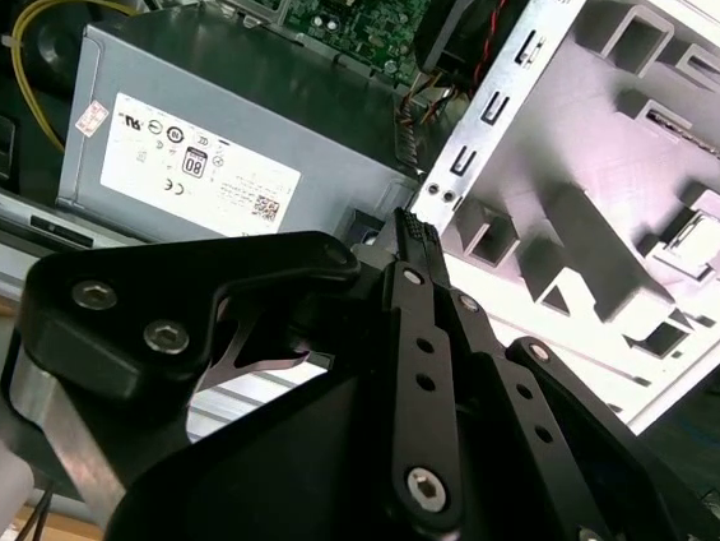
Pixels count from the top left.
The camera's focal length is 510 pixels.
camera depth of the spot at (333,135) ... 209 millimetres
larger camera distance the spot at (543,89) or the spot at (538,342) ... the spot at (543,89)
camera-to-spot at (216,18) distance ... 277 millimetres
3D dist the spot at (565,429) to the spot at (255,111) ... 159 millimetres
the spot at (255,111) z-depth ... 199 millimetres
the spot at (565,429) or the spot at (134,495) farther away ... the spot at (565,429)
